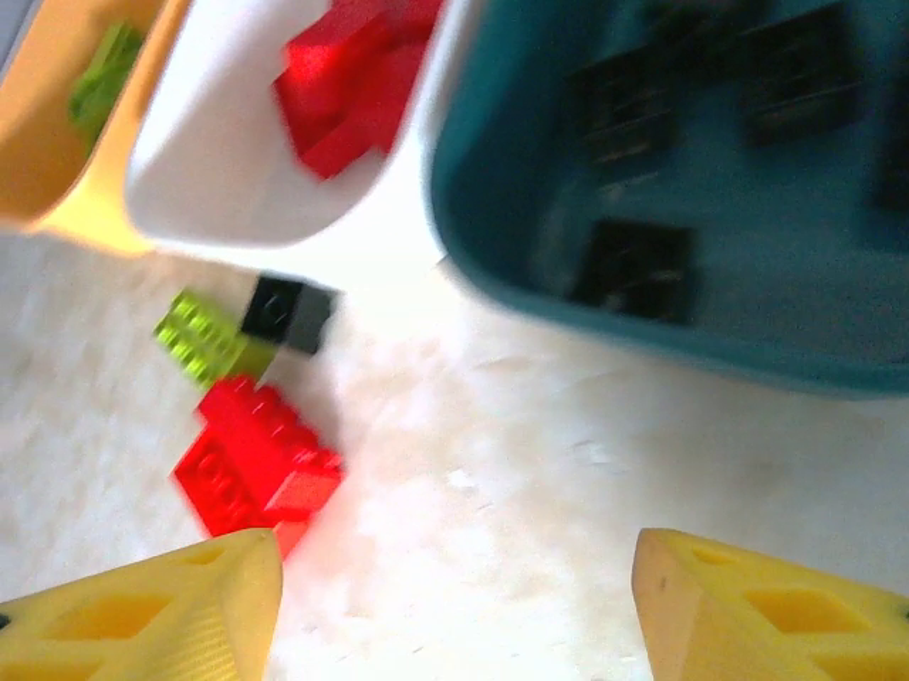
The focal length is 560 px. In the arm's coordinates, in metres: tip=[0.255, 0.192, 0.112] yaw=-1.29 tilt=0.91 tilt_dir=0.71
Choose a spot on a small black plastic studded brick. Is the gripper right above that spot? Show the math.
Small black plastic studded brick: at (803, 85)
Going straight down, the gripper lands at: (605, 554)
Offset right in the picture ≈ 0.079 m
Offset up in the picture ≈ 0.133 m
Picture right, in the arm's axes = (cos(yaw), sin(yaw)) = (cos(-1.29), sin(-1.29)) = (0.277, -0.961)
Picture up, in the arm's axes = (-sin(yaw), cos(yaw)) = (0.961, 0.277)
Move = offset right * picture right + offset up * picture up = 0.079 * (0.277, -0.961) + 0.133 * (0.961, 0.277) = (0.150, -0.039) m
Goal = tip + move = (0.255, 0.192) + (0.150, -0.039) = (0.405, 0.153) m
Distance to move = sqrt(0.150^2 + (-0.039)^2) = 0.155 m
Lined up (within 0.02 m)? 0.155 >= 0.02, so no
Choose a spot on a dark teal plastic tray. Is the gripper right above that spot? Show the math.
Dark teal plastic tray: at (803, 266)
Going straight down, the gripper lands at: (605, 554)
Offset right in the picture ≈ 0.070 m
Offset up in the picture ≈ 0.084 m
Picture right, in the arm's axes = (cos(yaw), sin(yaw)) = (cos(-1.29), sin(-1.29)) = (0.277, -0.961)
Picture up, in the arm's axes = (-sin(yaw), cos(yaw)) = (0.961, 0.277)
Move = offset right * picture right + offset up * picture up = 0.070 * (0.277, -0.961) + 0.084 * (0.961, 0.277) = (0.100, -0.044) m
Goal = tip + move = (0.255, 0.192) + (0.100, -0.044) = (0.355, 0.148) m
Distance to move = sqrt(0.100^2 + (-0.044)^2) = 0.109 m
Lined up (within 0.02 m)? 0.109 >= 0.02, so no
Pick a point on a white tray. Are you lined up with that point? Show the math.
White tray: at (219, 190)
Going straight down, the gripper lands at: (605, 554)
Offset right in the picture ≈ -0.176 m
Offset up in the picture ≈ 0.178 m
Picture right, in the arm's axes = (cos(yaw), sin(yaw)) = (cos(-1.29), sin(-1.29)) = (0.277, -0.961)
Picture up, in the arm's axes = (-sin(yaw), cos(yaw)) = (0.961, 0.277)
Move = offset right * picture right + offset up * picture up = -0.176 * (0.277, -0.961) + 0.178 * (0.961, 0.277) = (0.122, 0.218) m
Goal = tip + move = (0.255, 0.192) + (0.122, 0.218) = (0.377, 0.410) m
Distance to move = sqrt(0.122^2 + 0.218^2) = 0.250 m
Lined up (within 0.02 m)? 0.250 >= 0.02, so no
